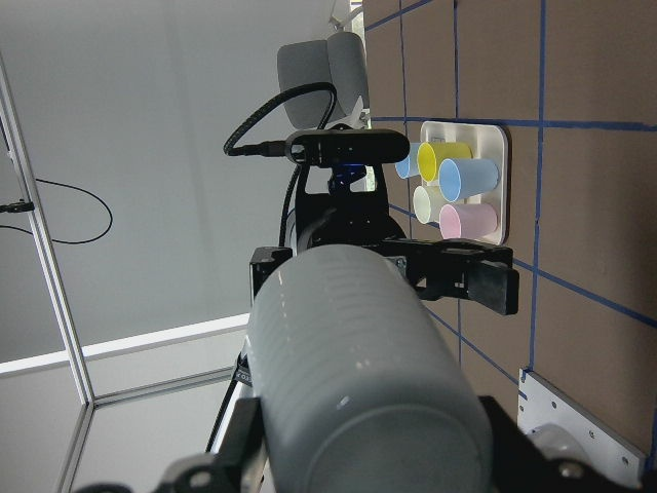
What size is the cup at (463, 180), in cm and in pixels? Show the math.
Physical size: about 10.1 cm
Edges: (439, 180), (498, 180)
Apparent size = 498 - 439 = 59 px
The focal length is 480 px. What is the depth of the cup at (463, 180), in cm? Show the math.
Depth = focal length * physical size / apparent size = 480 * 10.1 / 59 = 82.2 cm
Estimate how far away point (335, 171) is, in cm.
33.7
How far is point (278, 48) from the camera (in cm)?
213.3
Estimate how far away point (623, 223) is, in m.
0.611
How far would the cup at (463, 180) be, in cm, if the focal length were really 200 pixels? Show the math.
Depth = focal length * physical size / apparent size = 200 * 10.1 / 59 = 34.2 cm
